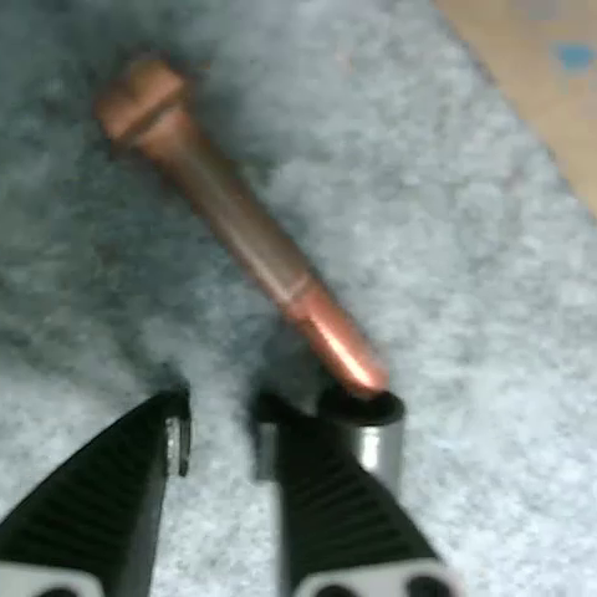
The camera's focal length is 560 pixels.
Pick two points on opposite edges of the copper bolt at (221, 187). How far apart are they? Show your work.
Physical size ≈ 6.3 cm
Endpoints: (121, 81), (370, 344)
Size in the image = sqrt((370 - 121)^2 + (344 - 81)^2) = 362 px
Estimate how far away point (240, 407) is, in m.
0.112
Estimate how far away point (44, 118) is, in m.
0.091
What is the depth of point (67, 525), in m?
0.084
